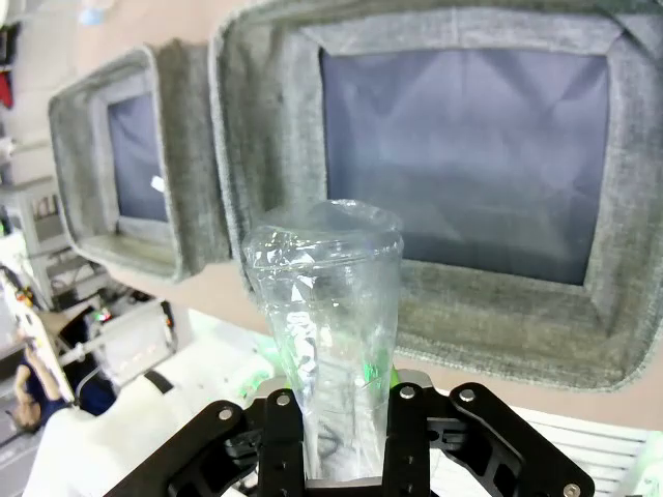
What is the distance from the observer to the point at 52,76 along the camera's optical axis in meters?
2.02

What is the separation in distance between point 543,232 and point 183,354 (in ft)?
1.83

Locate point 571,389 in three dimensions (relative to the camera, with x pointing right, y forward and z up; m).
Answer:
(0.138, 0.177, -0.076)

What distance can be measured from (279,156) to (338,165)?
0.159 feet

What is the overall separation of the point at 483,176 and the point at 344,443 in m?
0.20

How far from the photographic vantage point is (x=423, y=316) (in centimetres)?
26.7

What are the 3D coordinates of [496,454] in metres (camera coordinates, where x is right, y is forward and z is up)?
(0.044, 0.084, -0.052)

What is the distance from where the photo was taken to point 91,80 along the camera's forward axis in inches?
13.56

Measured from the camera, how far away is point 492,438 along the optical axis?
0.08 meters

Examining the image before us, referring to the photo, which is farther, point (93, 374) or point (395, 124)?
point (93, 374)

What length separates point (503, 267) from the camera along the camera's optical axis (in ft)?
0.82

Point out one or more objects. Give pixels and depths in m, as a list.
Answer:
- cup (326, 300): 0.098 m

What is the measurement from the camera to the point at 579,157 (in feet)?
0.65

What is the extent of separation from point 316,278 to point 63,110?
1.668ft

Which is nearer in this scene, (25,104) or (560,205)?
(560,205)

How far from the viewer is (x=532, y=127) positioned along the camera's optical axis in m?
0.21

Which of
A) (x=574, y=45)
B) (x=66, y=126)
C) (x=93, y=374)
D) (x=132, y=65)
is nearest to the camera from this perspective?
(x=574, y=45)

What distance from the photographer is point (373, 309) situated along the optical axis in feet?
0.33
